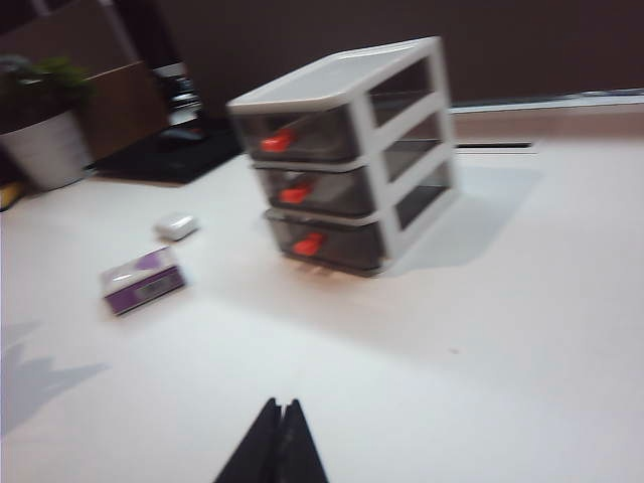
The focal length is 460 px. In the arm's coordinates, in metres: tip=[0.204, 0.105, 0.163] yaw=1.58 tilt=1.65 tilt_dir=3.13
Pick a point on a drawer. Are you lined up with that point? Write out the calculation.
Drawer: pixel (334, 193)
Going straight down, the gripper lands: below the picture
Offset right in the picture ≈ -0.004 m
Offset up in the picture ≈ 0.283 m
Picture right, in the arm's axes = (cos(yaw), sin(yaw)) = (cos(1.58), sin(1.58)) = (-0.009, 1.000)
Picture up, in the arm's axes = (-sin(yaw), cos(yaw)) = (-1.000, -0.009)
Move = offset right · picture right + offset up · picture up = -0.004 · (-0.009, 1.000) + 0.283 · (-1.000, -0.009) = (-0.283, -0.007) m
New position = tip + move = (0.204, 0.105) + (-0.283, -0.007) = (-0.079, 0.098) m
Distance to move = √((-0.283)² + (-0.007)²) = 0.283 m
Lined up (within 0.02 m)? 0.283 ≥ 0.02, so no
